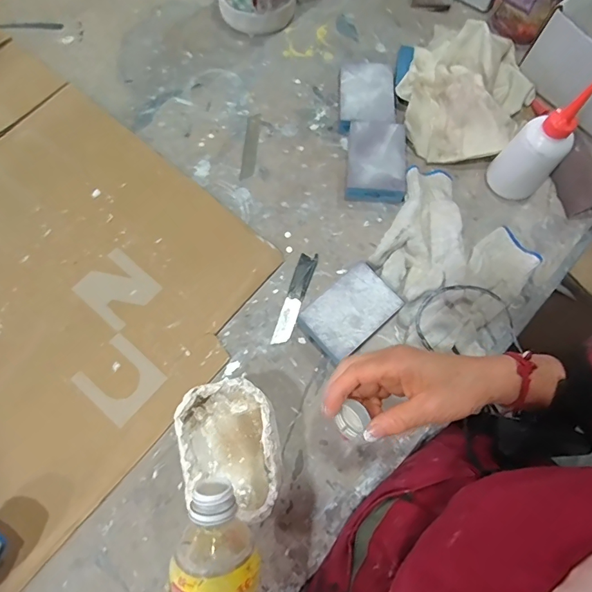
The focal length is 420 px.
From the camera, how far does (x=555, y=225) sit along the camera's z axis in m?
0.523

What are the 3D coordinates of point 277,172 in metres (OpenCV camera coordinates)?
(-0.024, -0.155, 0.535)

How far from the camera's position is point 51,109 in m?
0.538

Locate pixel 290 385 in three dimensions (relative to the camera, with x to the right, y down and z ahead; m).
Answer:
(-0.006, 0.096, 0.454)

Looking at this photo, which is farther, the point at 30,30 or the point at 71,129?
the point at 30,30

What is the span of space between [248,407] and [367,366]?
0.134m

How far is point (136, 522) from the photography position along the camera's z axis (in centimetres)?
41.1

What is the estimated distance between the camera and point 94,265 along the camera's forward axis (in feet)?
1.588

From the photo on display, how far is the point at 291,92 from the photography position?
1.903 ft

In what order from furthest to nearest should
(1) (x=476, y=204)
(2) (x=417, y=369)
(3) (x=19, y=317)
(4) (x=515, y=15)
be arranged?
(4) (x=515, y=15)
(1) (x=476, y=204)
(3) (x=19, y=317)
(2) (x=417, y=369)

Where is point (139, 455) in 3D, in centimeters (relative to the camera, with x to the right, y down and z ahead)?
(-15.8, 16.2, 43.1)

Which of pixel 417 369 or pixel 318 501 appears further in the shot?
pixel 318 501

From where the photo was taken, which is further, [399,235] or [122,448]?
[399,235]

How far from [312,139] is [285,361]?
29.2cm

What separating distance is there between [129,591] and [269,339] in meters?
0.270

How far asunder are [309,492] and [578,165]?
50.3cm

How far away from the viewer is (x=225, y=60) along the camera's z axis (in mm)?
587

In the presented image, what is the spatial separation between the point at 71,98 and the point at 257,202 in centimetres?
27.9

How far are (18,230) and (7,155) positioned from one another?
10.3 cm

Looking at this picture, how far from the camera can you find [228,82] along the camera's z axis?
576 mm

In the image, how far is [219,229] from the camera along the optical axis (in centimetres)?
49.9

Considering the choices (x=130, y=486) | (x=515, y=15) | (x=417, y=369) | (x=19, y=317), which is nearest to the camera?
(x=417, y=369)

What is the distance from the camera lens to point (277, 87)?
1.913ft
